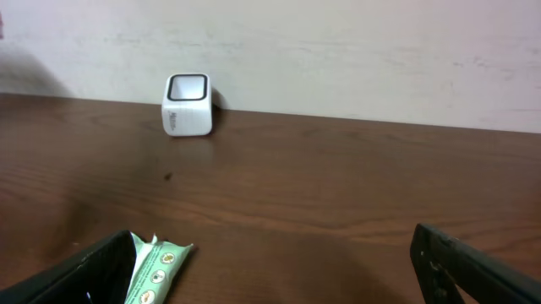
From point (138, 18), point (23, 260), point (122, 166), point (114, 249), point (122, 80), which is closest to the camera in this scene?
point (114, 249)

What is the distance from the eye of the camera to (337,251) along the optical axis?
0.963ft

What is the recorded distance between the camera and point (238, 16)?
52.1cm

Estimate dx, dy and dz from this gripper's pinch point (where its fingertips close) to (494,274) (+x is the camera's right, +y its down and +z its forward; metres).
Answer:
(0.052, -0.007, -0.033)

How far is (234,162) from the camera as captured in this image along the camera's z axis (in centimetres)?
43.8

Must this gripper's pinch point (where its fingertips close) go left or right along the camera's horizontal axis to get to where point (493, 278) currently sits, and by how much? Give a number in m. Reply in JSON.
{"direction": "right", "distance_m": 0.051}

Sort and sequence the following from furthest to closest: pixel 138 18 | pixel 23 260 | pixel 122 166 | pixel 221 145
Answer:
pixel 138 18
pixel 221 145
pixel 122 166
pixel 23 260

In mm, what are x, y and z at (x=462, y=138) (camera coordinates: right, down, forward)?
(377, -23, 526)

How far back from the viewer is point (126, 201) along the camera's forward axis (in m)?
0.35

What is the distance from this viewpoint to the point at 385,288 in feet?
0.84

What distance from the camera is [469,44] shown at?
491mm

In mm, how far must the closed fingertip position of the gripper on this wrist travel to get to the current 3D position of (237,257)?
207

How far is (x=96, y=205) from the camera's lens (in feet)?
1.14

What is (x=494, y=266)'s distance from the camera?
0.212 feet

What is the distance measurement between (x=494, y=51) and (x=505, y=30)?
1.34 inches

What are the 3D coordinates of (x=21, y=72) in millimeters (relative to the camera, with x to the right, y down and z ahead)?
(-589, -188, 649)

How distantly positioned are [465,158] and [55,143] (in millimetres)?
711

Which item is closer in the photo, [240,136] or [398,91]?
[240,136]

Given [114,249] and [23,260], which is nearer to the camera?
[114,249]

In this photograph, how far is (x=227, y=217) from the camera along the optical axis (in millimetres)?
334

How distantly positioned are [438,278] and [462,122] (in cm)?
60.5

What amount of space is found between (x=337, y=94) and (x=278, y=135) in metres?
0.16

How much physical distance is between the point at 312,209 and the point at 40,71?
0.71 m

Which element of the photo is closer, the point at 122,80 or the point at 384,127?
the point at 384,127

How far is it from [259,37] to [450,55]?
360 millimetres

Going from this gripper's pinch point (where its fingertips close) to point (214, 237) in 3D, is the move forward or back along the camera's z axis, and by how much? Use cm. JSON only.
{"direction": "forward", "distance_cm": 21.2}

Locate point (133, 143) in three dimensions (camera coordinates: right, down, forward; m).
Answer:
(-0.237, -0.012, 0.482)
